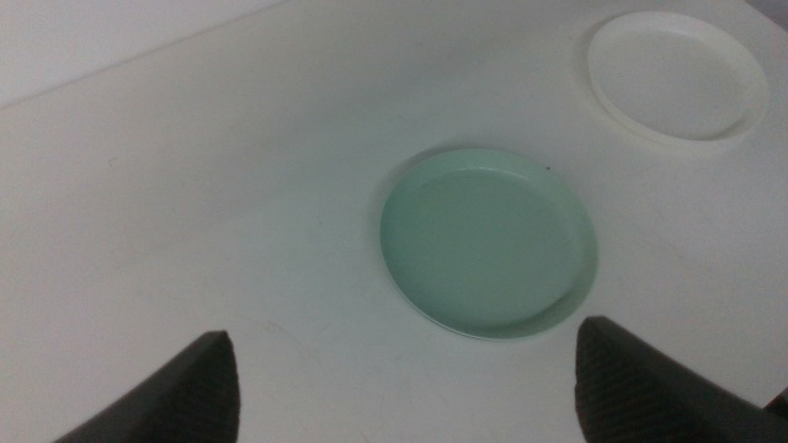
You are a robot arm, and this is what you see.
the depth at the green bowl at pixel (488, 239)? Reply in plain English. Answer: The distance from the camera to the green bowl at pixel (488, 239) is 49 cm.
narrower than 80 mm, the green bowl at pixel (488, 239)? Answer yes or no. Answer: No
